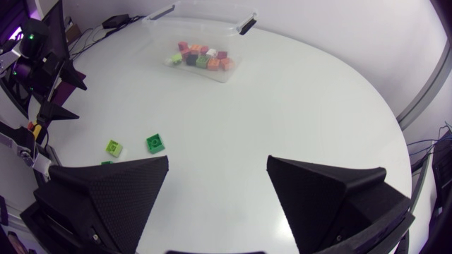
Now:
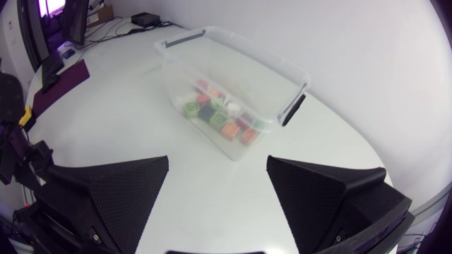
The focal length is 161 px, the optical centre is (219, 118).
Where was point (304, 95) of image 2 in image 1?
[254, 20]
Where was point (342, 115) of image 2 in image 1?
[306, 42]
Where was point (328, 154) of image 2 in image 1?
[298, 68]
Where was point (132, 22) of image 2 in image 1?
[104, 27]
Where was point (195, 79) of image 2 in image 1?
[179, 27]
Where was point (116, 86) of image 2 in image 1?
[114, 71]
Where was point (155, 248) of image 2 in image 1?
[180, 165]
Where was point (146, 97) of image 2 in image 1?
[142, 68]
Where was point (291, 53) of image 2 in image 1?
[246, 6]
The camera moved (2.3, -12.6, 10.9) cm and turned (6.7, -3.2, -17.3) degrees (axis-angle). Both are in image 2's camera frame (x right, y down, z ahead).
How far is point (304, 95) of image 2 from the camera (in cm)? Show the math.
Same point in image 1: (254, 20)
Lens distortion: too large to triangulate
Depth by eye: about 26.5 cm
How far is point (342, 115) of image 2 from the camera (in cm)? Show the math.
Same point in image 1: (306, 42)
Lens distortion: too large to triangulate
Depth by eye: about 49.1 cm
